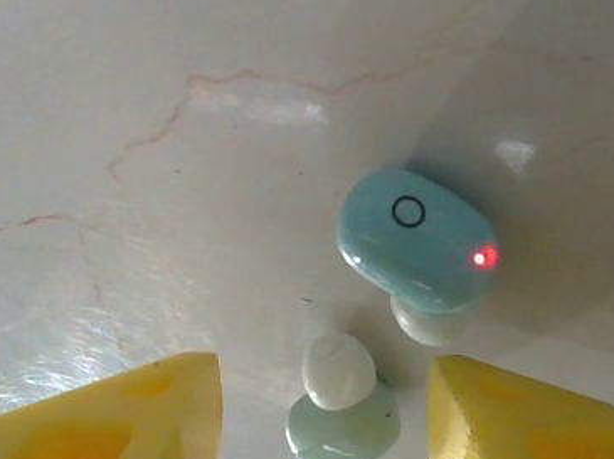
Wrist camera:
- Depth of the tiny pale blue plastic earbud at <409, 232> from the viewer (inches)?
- Relative to the camera, the tiny pale blue plastic earbud at <409, 232> sits at a depth of 3.3 in.
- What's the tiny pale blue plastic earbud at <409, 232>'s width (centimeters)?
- Measured across, the tiny pale blue plastic earbud at <409, 232> comes to 2.2 cm.
